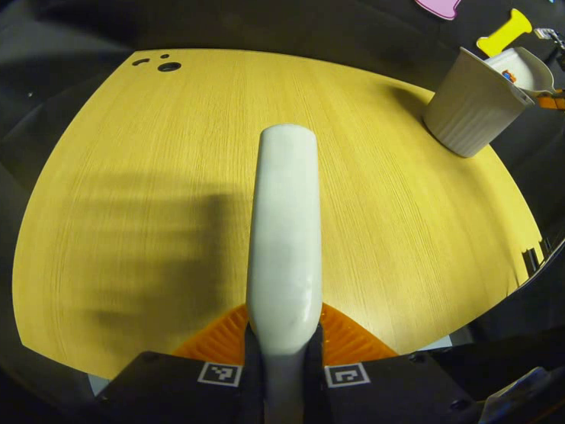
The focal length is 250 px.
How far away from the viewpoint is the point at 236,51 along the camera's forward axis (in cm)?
49.4

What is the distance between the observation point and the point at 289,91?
43.2cm

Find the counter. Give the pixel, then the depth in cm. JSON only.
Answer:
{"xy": [136, 204], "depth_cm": 25.3}

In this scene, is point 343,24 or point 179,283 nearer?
point 179,283

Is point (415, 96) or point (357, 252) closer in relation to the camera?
point (357, 252)

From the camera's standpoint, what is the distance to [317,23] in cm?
41.5

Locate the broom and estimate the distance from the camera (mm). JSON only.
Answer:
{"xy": [285, 234], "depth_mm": 115}

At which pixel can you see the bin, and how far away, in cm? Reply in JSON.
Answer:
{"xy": [472, 115], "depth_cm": 36.0}

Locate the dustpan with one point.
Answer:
[527, 69]

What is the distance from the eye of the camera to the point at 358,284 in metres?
0.266

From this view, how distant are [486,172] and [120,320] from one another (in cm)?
79.8

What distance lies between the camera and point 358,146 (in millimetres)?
388

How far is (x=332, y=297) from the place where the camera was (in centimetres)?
25.3

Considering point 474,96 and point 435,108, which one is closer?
point 474,96

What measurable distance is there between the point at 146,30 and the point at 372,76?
0.640 meters

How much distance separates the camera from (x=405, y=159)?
40.1 cm

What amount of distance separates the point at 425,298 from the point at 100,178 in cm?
46.9

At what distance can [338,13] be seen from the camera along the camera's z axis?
37.9 centimetres

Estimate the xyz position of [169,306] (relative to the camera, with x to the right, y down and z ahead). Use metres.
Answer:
(-0.111, 0.109, 0.209)

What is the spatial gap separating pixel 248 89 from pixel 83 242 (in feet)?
1.321

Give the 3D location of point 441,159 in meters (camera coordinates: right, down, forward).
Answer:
(0.346, -0.123, 0.436)
